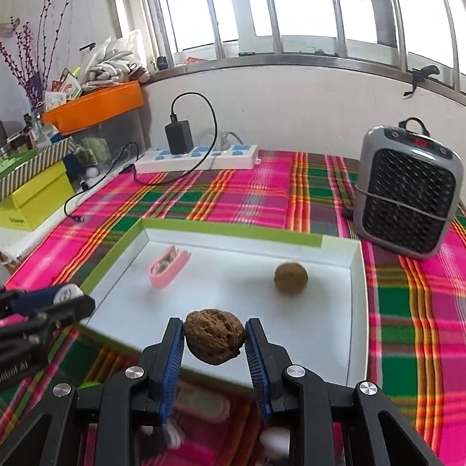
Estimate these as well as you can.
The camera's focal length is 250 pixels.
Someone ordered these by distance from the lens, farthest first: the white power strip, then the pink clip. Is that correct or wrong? correct
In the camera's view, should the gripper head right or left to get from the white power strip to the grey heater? right
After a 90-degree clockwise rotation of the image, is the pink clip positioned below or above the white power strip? above
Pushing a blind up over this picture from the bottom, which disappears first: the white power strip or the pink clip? the pink clip
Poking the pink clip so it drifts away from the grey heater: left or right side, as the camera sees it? right
